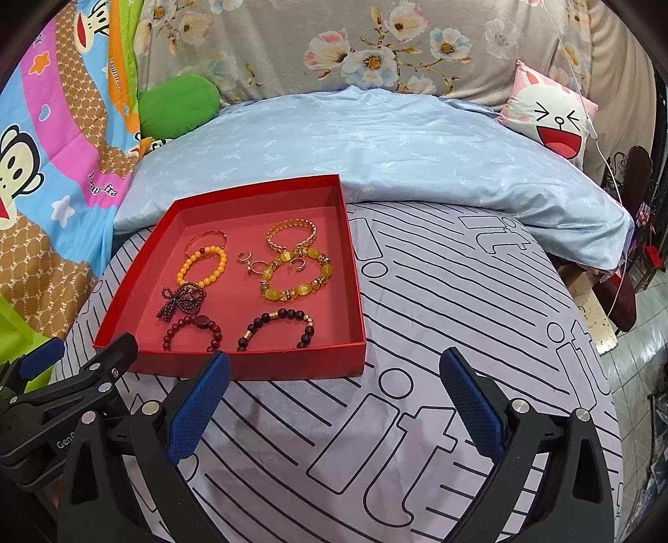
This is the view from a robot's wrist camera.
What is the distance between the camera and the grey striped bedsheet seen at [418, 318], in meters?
0.217 m.
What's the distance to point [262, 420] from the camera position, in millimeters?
164 mm.
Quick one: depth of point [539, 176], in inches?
14.9 in.
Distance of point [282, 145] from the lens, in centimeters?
44.6 cm.
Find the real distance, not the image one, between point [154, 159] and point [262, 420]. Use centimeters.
72.2 cm.
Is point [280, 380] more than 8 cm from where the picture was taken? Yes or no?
Yes.
